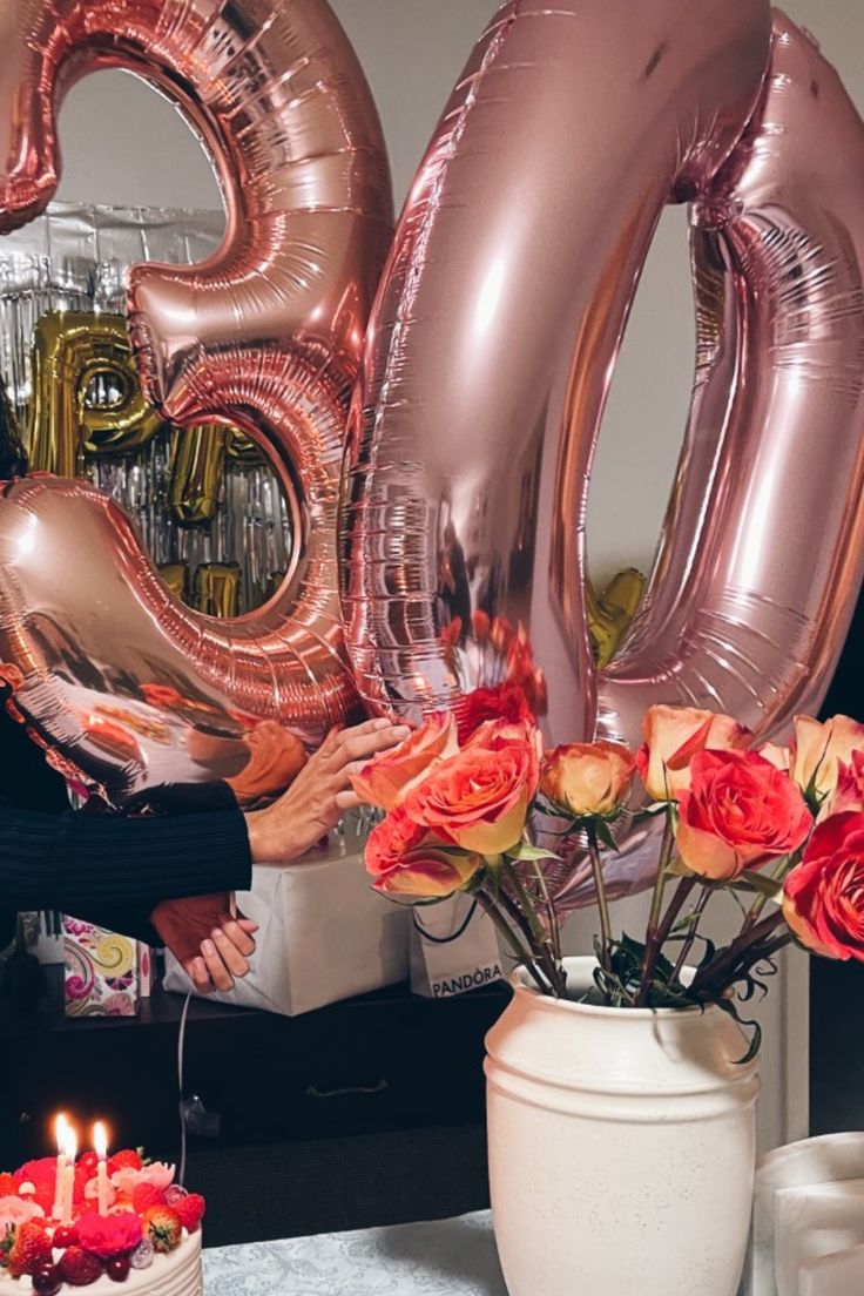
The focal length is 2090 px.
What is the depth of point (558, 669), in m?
1.37
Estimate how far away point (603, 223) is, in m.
1.33
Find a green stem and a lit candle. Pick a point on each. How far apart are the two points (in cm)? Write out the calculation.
Green stem: at (655, 913), depth ~ 135.6 cm
Lit candle: at (60, 1163), depth ~ 145.0 cm
Gap across the image ~ 44.4 cm
Depth gap = 145.0 - 135.6 = 9.4 cm
Distance = sqrt(gap across the image**2 + depth gap**2) = sqrt(44.4**2 + 9.4**2) = 45.4 cm
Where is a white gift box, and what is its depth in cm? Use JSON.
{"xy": [314, 936], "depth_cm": 266.7}
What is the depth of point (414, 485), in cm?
132.2
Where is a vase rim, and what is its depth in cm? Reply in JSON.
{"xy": [601, 1008], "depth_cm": 133.2}
